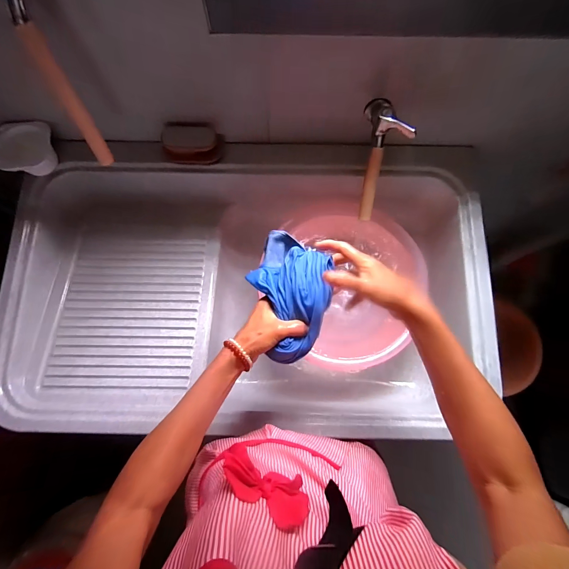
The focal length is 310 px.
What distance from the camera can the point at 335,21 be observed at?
0.555m

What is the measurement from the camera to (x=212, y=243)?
0.678m

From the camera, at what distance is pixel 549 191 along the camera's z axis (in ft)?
2.852

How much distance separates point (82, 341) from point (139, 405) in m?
0.167

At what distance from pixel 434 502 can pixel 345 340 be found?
39.15 inches

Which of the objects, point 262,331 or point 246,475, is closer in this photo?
point 246,475

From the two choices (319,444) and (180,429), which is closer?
(180,429)

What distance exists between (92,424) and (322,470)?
1.257 feet

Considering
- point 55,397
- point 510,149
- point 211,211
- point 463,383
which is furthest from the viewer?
point 510,149

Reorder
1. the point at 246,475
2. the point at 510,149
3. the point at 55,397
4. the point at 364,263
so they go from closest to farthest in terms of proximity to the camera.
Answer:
1. the point at 246,475
2. the point at 364,263
3. the point at 55,397
4. the point at 510,149

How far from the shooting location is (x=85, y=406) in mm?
512

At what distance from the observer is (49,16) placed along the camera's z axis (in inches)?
17.05

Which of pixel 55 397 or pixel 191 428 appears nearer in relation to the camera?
pixel 191 428

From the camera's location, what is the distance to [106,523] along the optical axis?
0.886 ft

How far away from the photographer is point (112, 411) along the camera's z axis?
50.9 cm

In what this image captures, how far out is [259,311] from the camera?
16.38 inches

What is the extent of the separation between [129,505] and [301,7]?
0.726 m

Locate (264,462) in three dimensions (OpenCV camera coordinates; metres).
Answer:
(-0.026, 0.229, 0.379)

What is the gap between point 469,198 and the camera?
605 mm

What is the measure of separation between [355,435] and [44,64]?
670 mm

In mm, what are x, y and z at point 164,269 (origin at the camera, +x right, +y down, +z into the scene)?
(-250, -29, 650)

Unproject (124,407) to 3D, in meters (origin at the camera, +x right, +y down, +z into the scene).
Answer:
(-0.274, 0.214, 0.518)

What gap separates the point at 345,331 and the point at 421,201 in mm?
338
